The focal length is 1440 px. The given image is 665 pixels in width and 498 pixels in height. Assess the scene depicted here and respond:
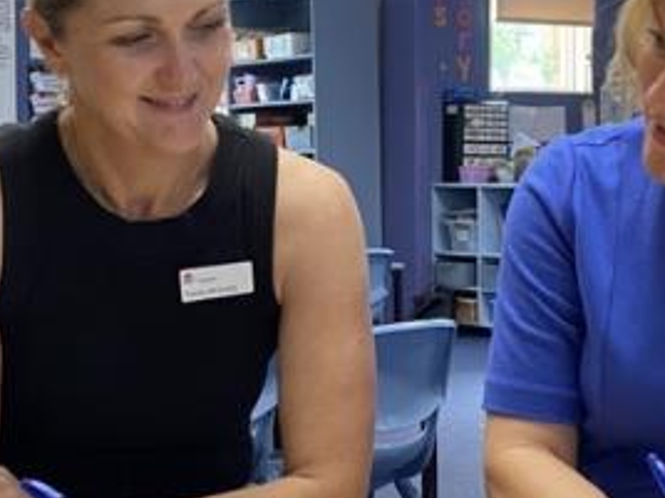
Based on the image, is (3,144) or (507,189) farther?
(507,189)

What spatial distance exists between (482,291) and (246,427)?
22.2 feet

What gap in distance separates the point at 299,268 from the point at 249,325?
80 millimetres

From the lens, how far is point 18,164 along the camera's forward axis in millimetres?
1475

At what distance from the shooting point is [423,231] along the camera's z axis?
27.7 feet

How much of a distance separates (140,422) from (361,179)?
7025 millimetres

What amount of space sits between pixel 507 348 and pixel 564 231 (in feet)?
0.44

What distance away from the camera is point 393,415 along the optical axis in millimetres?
3171

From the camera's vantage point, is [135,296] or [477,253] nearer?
[135,296]

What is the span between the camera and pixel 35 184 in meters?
1.47

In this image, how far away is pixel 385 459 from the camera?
3184mm

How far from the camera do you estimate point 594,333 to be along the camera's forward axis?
55.9 inches

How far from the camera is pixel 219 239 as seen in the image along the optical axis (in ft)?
4.92

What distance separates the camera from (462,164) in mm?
8286

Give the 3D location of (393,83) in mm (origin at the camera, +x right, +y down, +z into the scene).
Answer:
(357, -984, 8490)

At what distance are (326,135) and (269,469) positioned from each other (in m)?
5.58

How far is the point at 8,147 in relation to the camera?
149cm

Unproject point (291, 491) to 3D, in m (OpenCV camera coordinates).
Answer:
(-0.04, 0.23, 1.39)

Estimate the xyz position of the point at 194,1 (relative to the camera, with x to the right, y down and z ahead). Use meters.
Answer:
(-0.14, -0.25, 1.44)

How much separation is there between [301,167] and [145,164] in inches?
7.3
